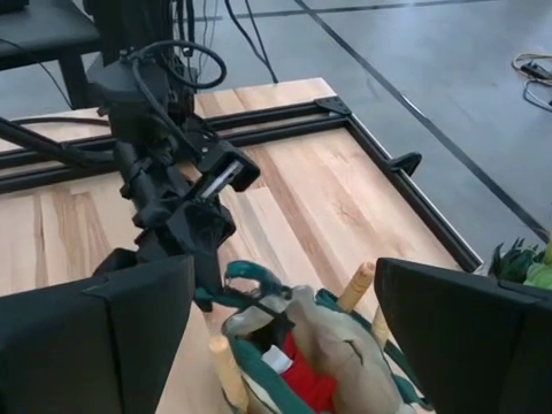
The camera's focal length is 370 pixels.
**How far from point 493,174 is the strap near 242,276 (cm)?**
Approximately 238.0 centimetres.

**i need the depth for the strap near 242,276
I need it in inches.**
The depth is 12.3 inches.

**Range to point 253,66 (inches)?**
Depth: 100.9 inches.

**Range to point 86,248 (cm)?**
I'd say 51.0 centimetres.

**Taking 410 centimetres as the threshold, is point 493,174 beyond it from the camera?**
no

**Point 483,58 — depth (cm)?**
The camera is 327.2 centimetres from point 483,58.

